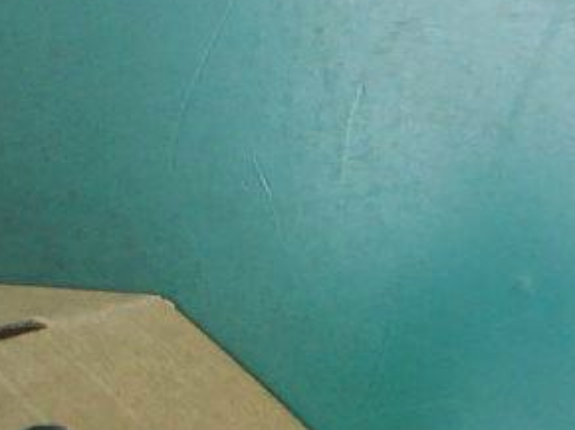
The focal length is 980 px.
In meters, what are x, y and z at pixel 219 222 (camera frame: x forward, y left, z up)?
(0.270, 0.019, -0.002)

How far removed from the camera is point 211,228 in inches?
10.65

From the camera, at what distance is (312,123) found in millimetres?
262

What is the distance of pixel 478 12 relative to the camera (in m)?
0.251

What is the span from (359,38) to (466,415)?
0.340 feet

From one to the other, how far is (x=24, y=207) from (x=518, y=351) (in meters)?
0.142

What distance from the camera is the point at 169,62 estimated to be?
0.271 meters

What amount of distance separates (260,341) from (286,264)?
2.3cm

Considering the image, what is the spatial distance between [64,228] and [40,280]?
0.65 inches

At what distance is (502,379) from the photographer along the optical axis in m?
0.254

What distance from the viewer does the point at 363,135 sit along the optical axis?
10.21 inches

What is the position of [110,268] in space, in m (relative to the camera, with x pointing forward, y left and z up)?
(0.277, 0.049, -0.015)

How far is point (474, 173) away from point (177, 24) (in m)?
0.090

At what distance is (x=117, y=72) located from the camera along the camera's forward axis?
0.274 metres

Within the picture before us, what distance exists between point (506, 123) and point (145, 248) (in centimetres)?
10.4

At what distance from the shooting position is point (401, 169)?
257 millimetres

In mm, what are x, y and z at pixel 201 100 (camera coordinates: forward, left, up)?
(269, 23, 31)

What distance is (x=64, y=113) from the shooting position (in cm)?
27.8
